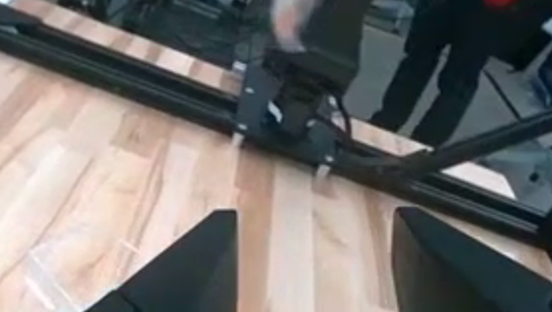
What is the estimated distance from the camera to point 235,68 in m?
0.917

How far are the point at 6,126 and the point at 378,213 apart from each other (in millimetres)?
403

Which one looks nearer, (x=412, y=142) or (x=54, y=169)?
(x=54, y=169)

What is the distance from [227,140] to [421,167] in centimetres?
23.5

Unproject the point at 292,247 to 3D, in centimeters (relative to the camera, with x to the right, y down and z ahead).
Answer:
(1.6, 8.6, 61.6)

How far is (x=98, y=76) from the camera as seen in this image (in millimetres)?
733

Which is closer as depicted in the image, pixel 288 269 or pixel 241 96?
pixel 288 269

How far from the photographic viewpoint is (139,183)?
60.6cm

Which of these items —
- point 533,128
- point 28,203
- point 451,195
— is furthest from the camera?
point 451,195

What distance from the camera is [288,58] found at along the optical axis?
69.4cm

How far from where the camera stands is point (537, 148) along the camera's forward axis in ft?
11.068

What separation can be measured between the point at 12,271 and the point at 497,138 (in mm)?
539

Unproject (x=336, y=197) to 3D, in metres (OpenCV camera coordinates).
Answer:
(0.067, 0.046, 0.725)

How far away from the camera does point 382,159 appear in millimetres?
791

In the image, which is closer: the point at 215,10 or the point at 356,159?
the point at 356,159

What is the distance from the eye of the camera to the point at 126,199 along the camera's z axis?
580 millimetres

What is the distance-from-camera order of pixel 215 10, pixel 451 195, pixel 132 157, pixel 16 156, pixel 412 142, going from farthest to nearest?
pixel 215 10
pixel 412 142
pixel 451 195
pixel 132 157
pixel 16 156

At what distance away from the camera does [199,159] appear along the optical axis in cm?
68.5

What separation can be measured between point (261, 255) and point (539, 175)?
2987 millimetres

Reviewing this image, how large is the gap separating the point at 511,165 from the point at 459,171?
2.524 m

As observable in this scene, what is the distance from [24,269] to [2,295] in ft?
0.098

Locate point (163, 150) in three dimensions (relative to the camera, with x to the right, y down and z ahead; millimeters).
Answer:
(-117, -7, 672)

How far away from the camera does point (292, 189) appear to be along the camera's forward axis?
2.316 feet
